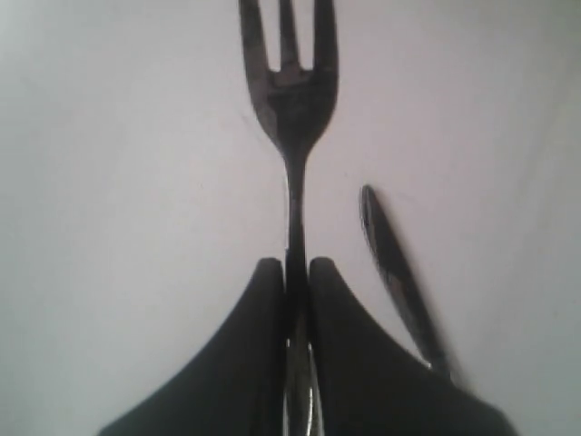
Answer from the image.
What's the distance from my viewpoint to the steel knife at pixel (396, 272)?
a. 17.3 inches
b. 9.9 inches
b.
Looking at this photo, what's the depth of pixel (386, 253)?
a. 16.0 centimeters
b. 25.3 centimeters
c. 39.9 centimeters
b.
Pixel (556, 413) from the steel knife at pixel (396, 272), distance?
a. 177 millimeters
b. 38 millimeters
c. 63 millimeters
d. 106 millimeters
d.
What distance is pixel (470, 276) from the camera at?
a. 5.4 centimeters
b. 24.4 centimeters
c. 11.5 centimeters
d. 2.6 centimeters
b.
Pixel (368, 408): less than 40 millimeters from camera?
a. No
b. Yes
a.
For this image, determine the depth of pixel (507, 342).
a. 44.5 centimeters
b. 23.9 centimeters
b.
